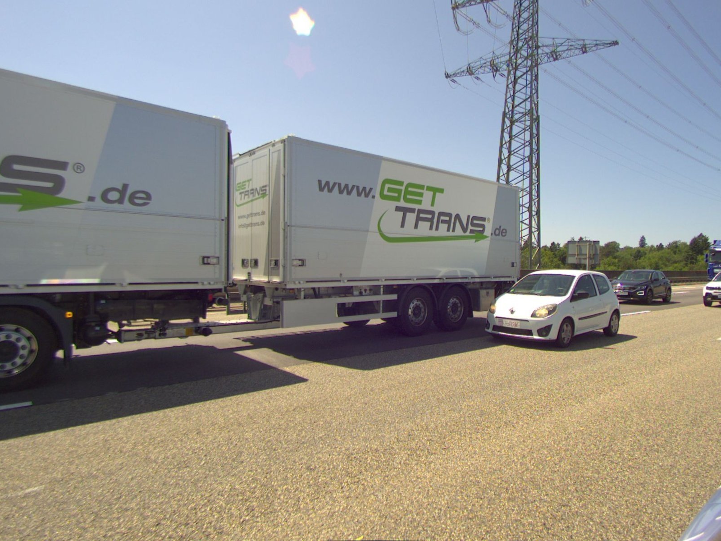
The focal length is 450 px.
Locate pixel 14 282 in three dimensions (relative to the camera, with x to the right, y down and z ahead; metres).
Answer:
(-3.99, 0.13, 5.31)

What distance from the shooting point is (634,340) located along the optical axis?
926 cm

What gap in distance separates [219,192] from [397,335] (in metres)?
4.70

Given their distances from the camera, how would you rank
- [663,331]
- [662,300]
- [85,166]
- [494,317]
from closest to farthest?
[85,166] < [494,317] < [663,331] < [662,300]

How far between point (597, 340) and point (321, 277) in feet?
18.9

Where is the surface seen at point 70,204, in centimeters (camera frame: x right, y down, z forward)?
(-358, -79, 566)

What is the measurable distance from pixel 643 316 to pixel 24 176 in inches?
617

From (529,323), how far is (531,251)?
63.1 meters

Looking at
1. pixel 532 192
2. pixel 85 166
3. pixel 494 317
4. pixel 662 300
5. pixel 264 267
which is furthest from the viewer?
pixel 532 192

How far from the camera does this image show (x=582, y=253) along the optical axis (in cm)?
3464

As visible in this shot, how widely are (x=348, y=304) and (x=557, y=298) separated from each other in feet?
15.4

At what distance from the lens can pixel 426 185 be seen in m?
9.67

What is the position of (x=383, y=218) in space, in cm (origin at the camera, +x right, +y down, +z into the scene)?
(47, -100, 895)

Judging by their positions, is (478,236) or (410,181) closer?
(410,181)

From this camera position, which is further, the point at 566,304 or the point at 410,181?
the point at 410,181

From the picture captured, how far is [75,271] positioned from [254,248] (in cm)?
314

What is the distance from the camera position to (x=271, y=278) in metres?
7.99

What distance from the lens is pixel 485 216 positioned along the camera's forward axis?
36.4 ft

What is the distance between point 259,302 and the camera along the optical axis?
8.59 meters

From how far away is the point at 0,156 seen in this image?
5235mm

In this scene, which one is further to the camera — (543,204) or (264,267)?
(543,204)

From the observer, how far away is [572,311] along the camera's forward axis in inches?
334

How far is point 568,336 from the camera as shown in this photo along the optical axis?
848cm
